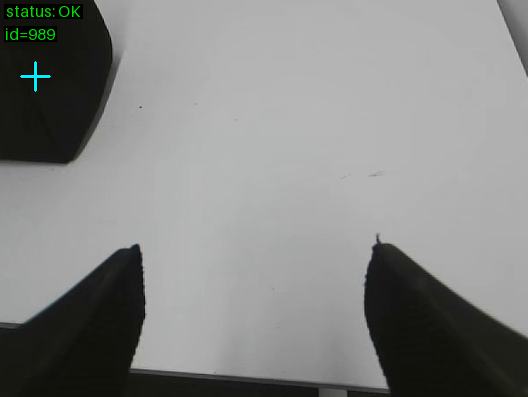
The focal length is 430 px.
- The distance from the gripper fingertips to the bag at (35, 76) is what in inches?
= 11.8
